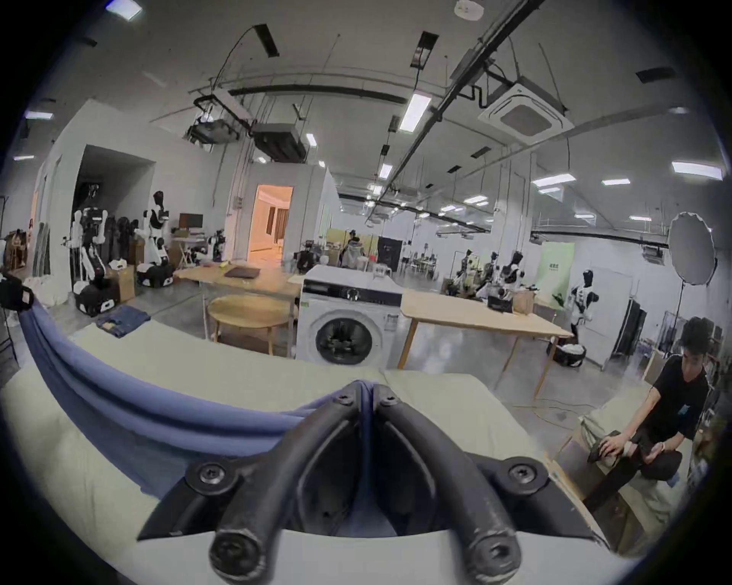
What's the distance to pixel column 279, row 182 from the camera position in m? Answer in JSON. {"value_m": 5.36}
How far does pixel column 445, row 379 lie from the point of view of this shot in m? Answer in JSON. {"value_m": 0.87}
Where along the depth axis is pixel column 281, row 187, counting from the camera in m? Answer in JSON. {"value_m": 5.41}
Where along the depth axis is pixel column 439, row 323, counting from the camera in m? Answer in JSON. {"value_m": 1.22}
How much depth separates pixel column 195, row 189 from pixel column 440, row 132 in m? Answer in JSON. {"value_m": 1.45}
